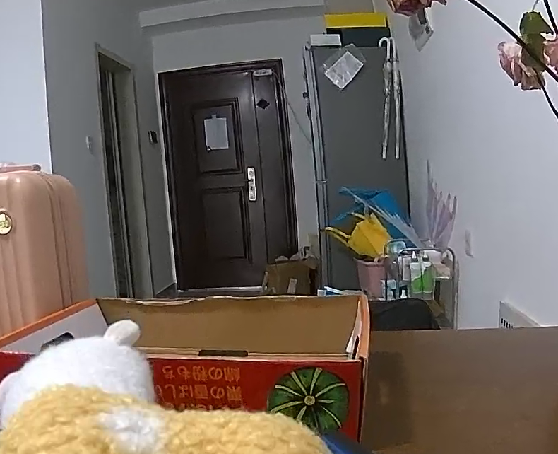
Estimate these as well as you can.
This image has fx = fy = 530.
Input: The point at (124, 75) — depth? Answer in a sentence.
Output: The point at (124, 75) sits 4.13 m from the camera.
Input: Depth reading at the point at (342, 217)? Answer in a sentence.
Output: Along the camera's viewing axis, the point at (342, 217) is 2.95 m out.
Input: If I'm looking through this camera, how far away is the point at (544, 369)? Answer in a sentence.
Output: By my estimate, the point at (544, 369) is 0.49 m from the camera.
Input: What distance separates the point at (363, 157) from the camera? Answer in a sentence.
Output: In this image, the depth of the point at (363, 157) is roughly 3.09 m.
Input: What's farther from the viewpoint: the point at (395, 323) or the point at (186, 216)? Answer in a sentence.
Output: Out of the point at (395, 323) and the point at (186, 216), the one further from the camera is the point at (186, 216).
